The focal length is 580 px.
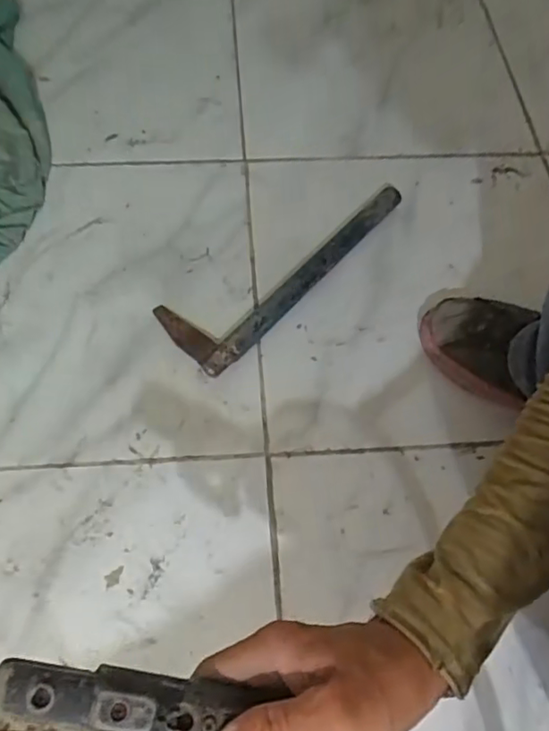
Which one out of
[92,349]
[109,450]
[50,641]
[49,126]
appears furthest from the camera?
[49,126]

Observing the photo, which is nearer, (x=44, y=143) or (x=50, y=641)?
(x=50, y=641)

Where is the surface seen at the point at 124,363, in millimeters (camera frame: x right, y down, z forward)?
(-161, -2, 625)

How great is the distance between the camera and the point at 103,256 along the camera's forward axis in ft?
2.268

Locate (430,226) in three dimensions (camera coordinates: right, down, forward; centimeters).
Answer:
(20.4, -18.2, 75.9)

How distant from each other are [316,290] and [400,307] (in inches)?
3.98

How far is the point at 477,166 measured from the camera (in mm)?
820

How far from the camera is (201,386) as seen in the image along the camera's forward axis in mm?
611

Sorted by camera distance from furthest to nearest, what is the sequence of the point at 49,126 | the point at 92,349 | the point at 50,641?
the point at 49,126 > the point at 92,349 > the point at 50,641

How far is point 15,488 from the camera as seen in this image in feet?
1.807

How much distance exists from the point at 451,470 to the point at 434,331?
149 mm

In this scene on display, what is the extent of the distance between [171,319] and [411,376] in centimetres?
27.3

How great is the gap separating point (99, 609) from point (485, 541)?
338mm

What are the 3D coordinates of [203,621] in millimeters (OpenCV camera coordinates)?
(-62, 223, 505)

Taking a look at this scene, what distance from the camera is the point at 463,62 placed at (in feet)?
3.136

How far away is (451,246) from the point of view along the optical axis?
739mm

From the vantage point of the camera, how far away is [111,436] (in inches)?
22.86

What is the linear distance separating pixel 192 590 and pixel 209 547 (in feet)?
0.130

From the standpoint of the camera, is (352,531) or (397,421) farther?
(397,421)

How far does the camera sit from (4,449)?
574mm

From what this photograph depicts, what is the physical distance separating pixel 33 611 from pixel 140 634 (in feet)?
0.314

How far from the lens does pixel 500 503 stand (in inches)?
13.84
